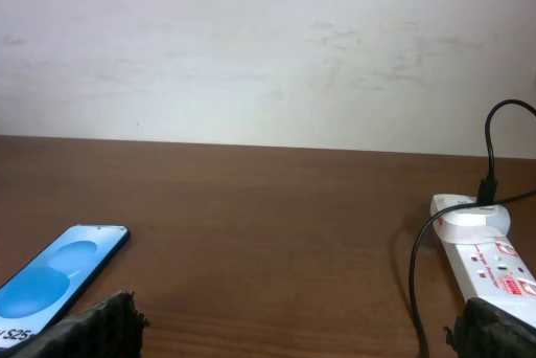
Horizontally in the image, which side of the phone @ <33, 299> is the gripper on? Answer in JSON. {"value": "right"}
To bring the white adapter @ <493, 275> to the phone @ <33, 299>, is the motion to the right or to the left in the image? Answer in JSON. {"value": "left"}
